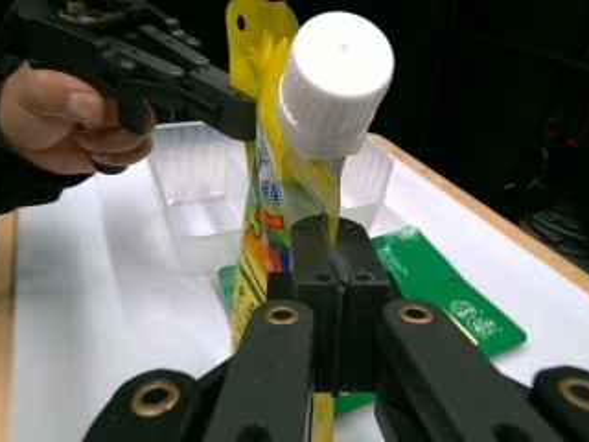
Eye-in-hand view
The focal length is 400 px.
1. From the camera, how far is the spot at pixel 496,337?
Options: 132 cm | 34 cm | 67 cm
34 cm
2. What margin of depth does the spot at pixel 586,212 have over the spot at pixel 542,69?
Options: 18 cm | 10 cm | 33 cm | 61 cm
61 cm
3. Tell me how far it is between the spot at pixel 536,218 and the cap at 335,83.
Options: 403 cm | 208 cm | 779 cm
208 cm
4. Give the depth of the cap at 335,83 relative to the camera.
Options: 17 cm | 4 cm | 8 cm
8 cm
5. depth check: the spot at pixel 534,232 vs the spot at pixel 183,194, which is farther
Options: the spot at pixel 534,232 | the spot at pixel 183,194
the spot at pixel 534,232
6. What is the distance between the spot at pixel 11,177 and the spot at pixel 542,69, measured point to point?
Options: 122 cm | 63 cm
122 cm
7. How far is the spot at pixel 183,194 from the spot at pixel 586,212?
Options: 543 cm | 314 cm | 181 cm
181 cm
